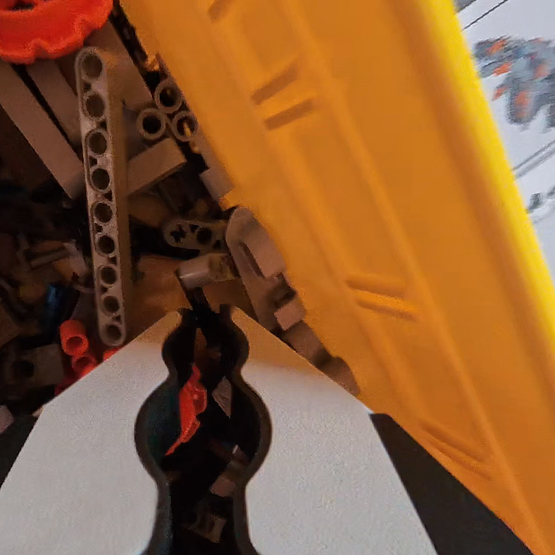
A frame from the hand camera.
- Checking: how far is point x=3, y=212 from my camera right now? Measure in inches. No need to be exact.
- 5 inches
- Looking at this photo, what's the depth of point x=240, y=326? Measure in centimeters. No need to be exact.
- 12 centimeters
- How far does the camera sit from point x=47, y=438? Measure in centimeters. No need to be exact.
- 8 centimeters
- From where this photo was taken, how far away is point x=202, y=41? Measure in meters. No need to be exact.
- 0.13 meters
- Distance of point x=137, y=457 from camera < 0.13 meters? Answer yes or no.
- yes
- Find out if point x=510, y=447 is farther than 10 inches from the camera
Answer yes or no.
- no
